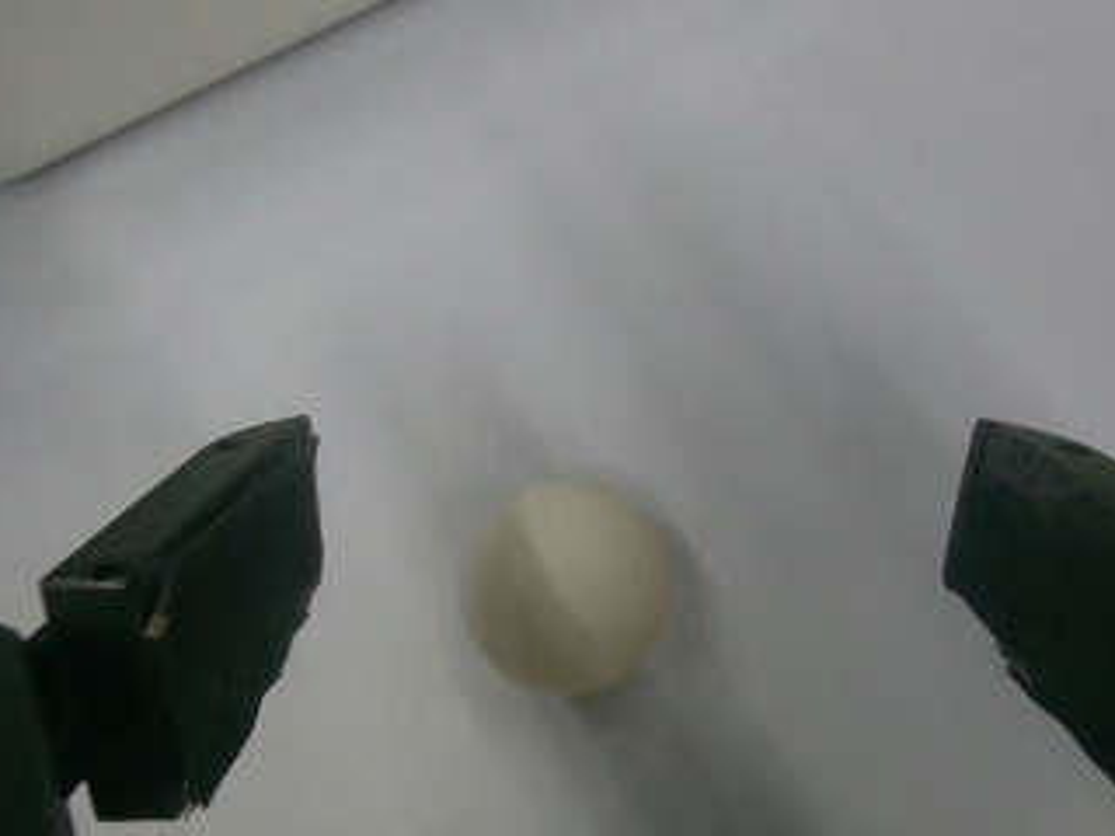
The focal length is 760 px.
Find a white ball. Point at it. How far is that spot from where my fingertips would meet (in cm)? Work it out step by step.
Where the fingertips would meet: at (616, 461), depth ≈ 11.2 cm
White ball: at (566, 583), depth ≈ 12.8 cm
Ahead = object depth - fingertip depth = 12.8 - 11.2 = 1.6 cm
Right of the fingertips ≈ -0.7 cm
Down from the fingertips ≈ 2.2 cm
Straight-line distance = √(ahead² + right² + down²) = √(1.6² + (-0.7)² + 2.2²) = 2.8 cm
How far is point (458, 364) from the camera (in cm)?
18.2
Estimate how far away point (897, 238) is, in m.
0.190
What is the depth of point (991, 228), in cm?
19.0
